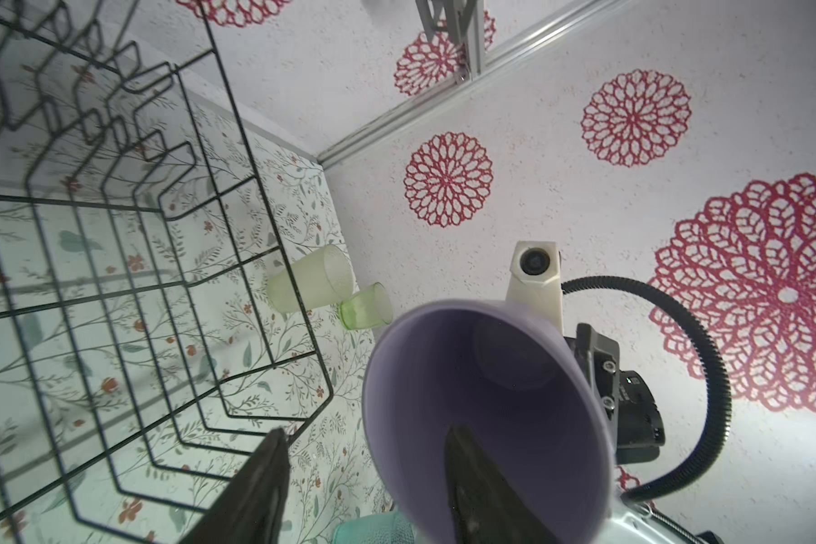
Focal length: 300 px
Camera's-eye view: which sideways move, left or right, would carry the gripper clear of the frosted cup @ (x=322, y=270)? Answer: right
To move the rack @ (x=110, y=176) off the picture by the shortest route, should it be slid right or left? Answer: left
